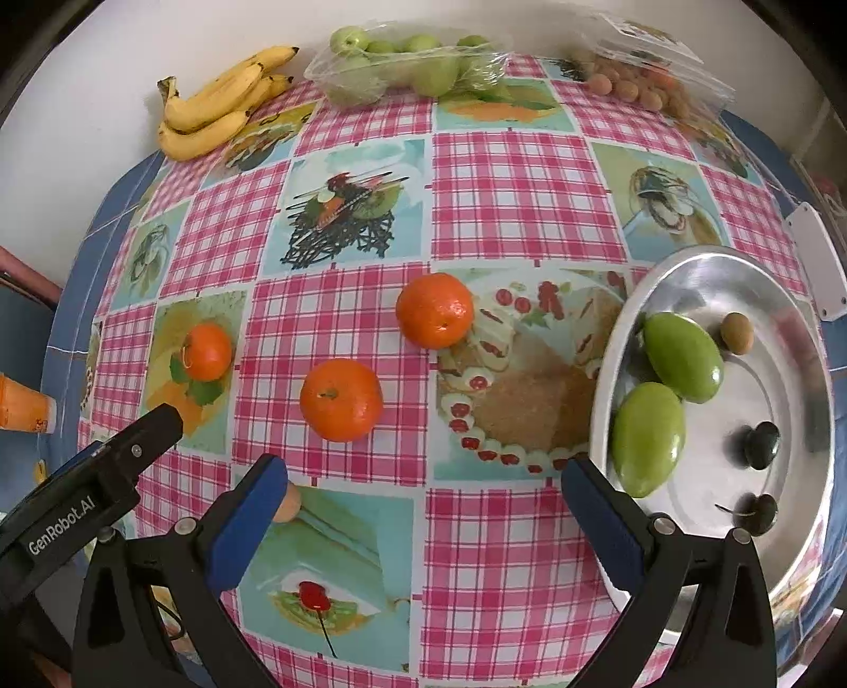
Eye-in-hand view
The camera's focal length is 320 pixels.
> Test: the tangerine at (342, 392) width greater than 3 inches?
no
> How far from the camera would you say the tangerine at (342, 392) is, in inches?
5.3 inches
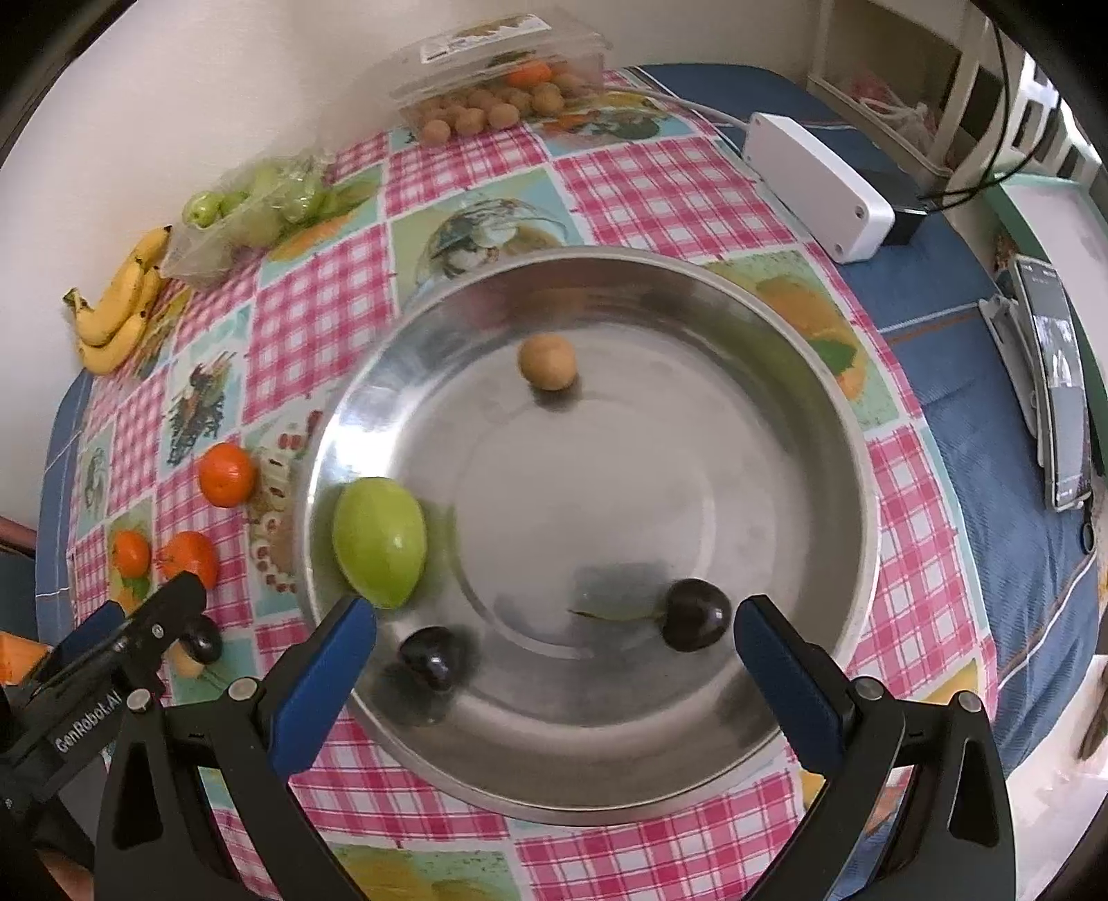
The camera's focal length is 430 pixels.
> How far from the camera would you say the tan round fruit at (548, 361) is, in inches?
6.7 inches
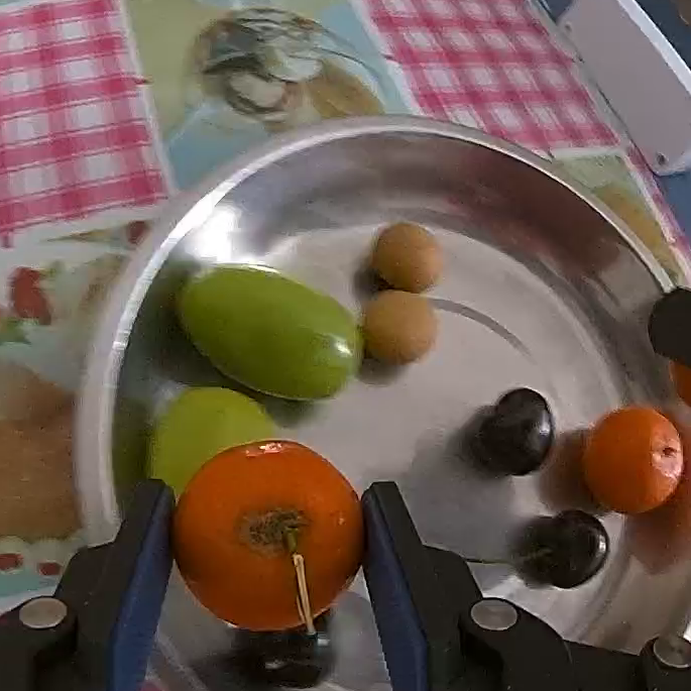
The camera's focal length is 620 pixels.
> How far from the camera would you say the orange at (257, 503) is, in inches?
4.1 inches
